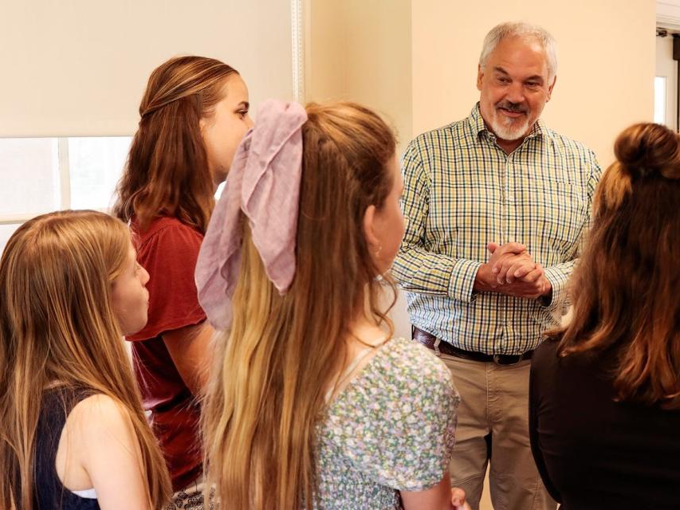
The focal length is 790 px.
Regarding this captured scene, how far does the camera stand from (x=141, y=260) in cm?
153

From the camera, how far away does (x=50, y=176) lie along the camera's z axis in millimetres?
2463

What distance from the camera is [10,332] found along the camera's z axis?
1.30 m

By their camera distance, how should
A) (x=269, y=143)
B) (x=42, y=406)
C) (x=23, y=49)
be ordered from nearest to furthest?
(x=269, y=143) → (x=42, y=406) → (x=23, y=49)

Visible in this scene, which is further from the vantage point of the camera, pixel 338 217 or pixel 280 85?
pixel 280 85

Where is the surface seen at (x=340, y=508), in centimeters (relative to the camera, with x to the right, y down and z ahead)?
(0, 35, 109)

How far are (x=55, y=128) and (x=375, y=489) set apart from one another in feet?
5.62

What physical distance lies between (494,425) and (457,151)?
0.82 meters

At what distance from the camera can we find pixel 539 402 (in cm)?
129

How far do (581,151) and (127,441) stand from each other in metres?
1.73

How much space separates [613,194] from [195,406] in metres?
0.91

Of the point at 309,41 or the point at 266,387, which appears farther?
the point at 309,41

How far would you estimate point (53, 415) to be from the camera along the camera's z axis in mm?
1226

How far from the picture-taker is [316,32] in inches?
115

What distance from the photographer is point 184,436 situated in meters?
1.58

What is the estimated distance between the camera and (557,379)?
48.6 inches

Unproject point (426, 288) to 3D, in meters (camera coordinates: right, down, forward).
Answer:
(0.24, 0.10, 2.24)

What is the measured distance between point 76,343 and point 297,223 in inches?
18.6

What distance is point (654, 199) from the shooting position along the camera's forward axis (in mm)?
1175

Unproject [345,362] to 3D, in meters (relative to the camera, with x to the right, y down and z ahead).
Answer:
(0.01, 0.15, 1.06)

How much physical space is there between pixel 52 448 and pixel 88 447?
0.06 m

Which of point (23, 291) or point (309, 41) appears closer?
point (23, 291)

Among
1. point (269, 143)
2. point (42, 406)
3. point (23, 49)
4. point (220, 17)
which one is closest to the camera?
point (269, 143)
